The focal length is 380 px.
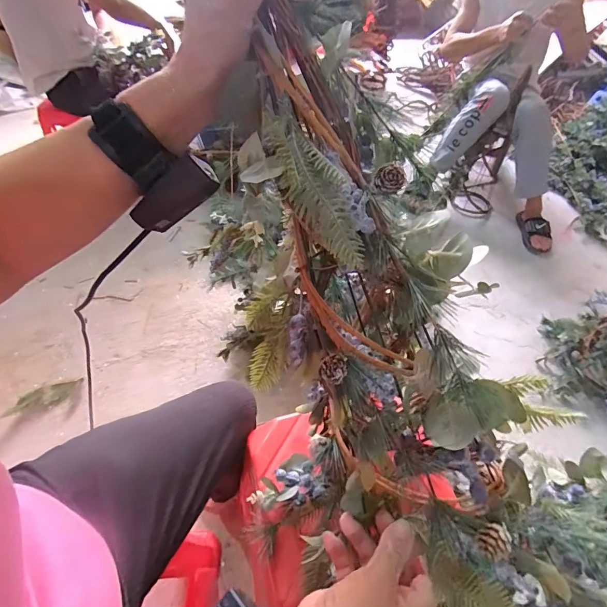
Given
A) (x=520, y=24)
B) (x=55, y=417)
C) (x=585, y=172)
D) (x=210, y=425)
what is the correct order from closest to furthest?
(x=210, y=425) → (x=55, y=417) → (x=520, y=24) → (x=585, y=172)

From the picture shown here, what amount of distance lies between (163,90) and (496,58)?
2.014m

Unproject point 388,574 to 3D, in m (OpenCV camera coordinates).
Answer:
(0.064, 0.203, 0.293)

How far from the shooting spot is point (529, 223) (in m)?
1.792

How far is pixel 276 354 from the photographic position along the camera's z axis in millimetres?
418

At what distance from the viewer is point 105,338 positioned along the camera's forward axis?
1.311 metres

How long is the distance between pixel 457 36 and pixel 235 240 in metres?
1.728

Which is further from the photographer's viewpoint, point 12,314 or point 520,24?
point 520,24

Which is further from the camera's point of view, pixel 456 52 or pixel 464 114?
pixel 456 52

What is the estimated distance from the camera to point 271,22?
330 mm

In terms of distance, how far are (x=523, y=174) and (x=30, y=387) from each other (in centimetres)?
216.4

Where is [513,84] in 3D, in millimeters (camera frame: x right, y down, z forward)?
(1049, -1099, 1833)

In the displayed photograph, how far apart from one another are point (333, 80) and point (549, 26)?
7.582ft

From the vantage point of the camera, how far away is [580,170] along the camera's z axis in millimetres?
2217

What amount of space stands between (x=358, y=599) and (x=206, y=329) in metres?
1.094

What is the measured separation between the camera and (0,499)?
0.245m

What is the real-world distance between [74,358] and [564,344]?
165.3 centimetres

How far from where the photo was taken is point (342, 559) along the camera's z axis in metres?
0.349

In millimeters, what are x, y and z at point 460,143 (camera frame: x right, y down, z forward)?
(748, -766, 1765)

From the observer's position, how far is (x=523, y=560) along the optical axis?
0.343 m

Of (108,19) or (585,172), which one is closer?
(108,19)

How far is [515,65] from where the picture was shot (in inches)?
70.70

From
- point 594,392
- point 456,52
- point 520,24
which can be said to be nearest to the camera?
point 594,392
